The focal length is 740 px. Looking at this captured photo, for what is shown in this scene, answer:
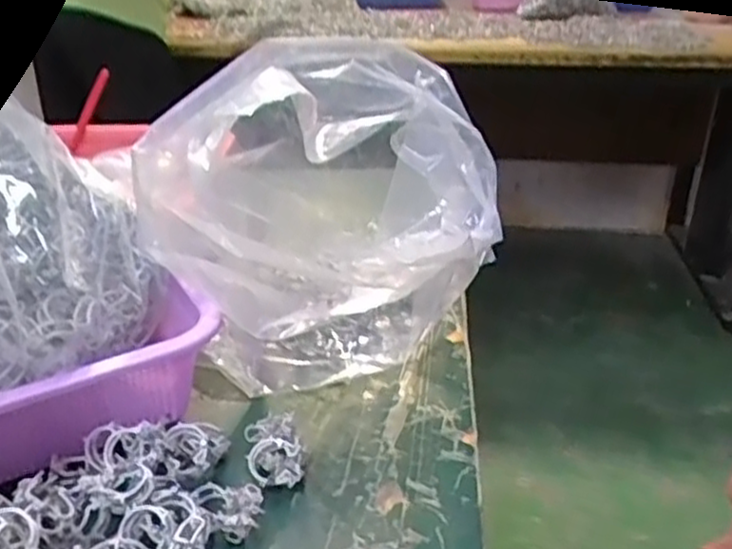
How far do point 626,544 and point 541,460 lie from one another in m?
0.24

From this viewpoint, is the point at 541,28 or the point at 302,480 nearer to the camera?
the point at 302,480

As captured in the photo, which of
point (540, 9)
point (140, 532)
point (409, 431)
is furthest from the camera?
point (540, 9)

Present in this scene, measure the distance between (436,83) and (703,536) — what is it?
110.9cm

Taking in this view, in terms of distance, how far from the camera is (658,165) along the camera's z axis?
2180 mm

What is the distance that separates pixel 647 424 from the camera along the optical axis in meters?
1.62

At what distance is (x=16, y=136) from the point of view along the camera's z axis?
42.0cm

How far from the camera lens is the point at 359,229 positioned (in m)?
0.61

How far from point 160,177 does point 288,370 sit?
171 mm

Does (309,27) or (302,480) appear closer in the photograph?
(302,480)

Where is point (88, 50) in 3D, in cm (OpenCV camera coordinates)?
(-45.8, -37.0, 122.0)

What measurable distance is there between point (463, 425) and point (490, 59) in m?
1.04

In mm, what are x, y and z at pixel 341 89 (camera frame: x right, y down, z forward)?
(-15, -115, 460)

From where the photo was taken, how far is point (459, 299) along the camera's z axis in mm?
558

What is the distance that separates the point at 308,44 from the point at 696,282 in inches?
70.22

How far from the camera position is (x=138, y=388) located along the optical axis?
40.3cm

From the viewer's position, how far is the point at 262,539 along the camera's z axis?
0.37 metres

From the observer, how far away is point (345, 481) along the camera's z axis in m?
0.40

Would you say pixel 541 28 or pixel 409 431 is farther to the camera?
pixel 541 28

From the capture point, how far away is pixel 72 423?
0.40 metres

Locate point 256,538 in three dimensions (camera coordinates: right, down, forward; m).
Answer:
(-0.055, 0.131, 0.367)

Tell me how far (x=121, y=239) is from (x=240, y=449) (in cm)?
13.9

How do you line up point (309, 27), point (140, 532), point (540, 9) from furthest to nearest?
point (309, 27) > point (540, 9) > point (140, 532)
